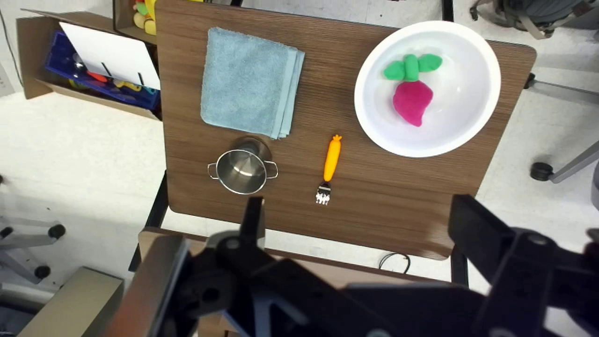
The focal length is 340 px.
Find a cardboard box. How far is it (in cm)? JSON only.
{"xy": [32, 70], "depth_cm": 112.9}
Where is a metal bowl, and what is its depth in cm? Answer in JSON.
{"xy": [241, 171], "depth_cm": 69.1}
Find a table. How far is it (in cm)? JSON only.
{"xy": [384, 201], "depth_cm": 70.0}
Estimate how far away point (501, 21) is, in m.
1.09
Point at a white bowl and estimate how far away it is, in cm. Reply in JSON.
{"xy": [468, 112], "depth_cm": 53.7}
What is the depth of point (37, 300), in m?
2.23
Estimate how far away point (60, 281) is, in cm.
210.1
